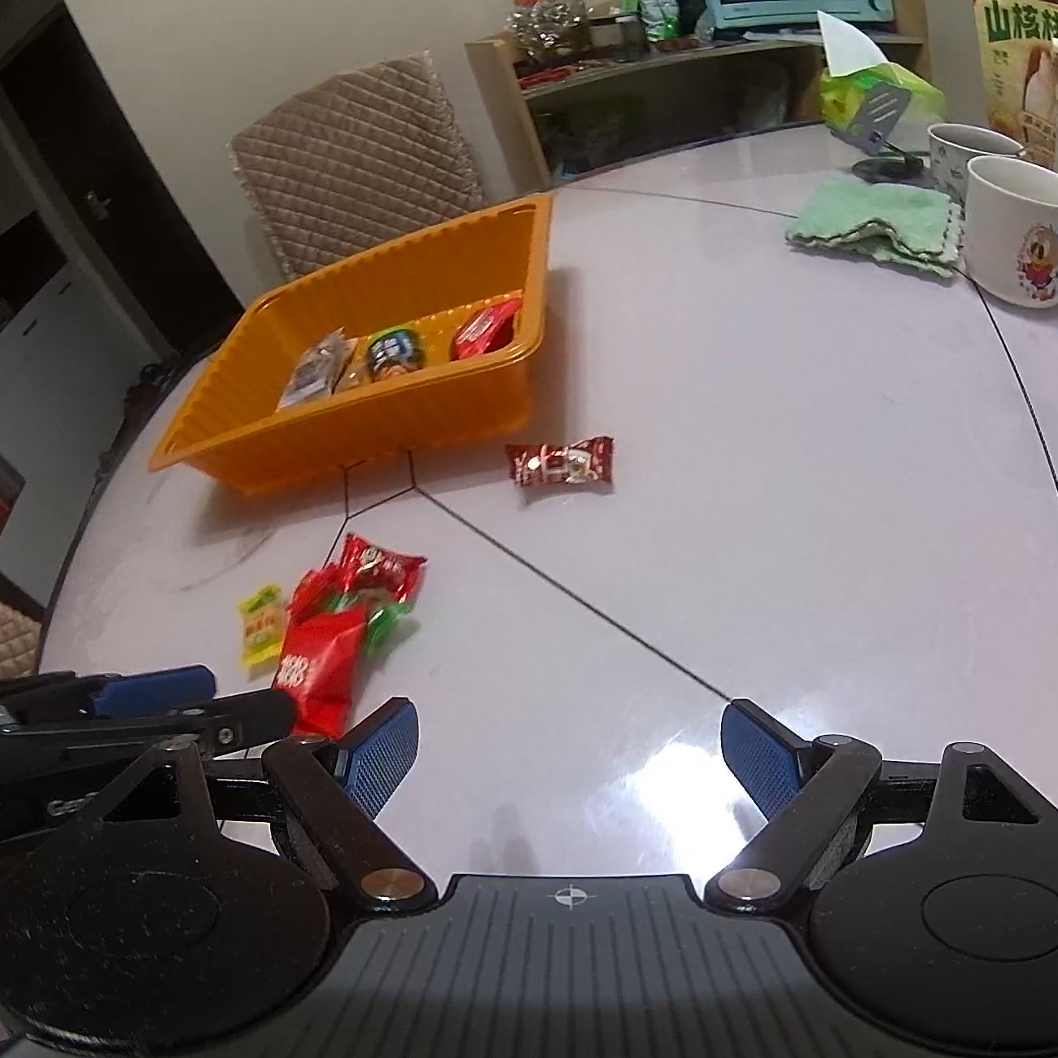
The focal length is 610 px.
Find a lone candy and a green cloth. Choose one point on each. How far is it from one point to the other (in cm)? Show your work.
Lone candy: pixel (564, 465), depth ≈ 29.7 cm
Green cloth: pixel (873, 220), depth ≈ 33.2 cm
Offset in the image plane ≈ 28.1 cm
Depth offset = 33.2 − 29.7 = 3.5 cm
Distance = √(offset in the image plane² + depth offset²) = √(28.1² + 3.5²) = 28.3 cm
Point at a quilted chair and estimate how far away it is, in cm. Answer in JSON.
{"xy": [360, 196], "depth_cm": 98.3}
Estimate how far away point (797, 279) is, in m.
0.364
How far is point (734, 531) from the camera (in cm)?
26.5
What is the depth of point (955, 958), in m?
0.039
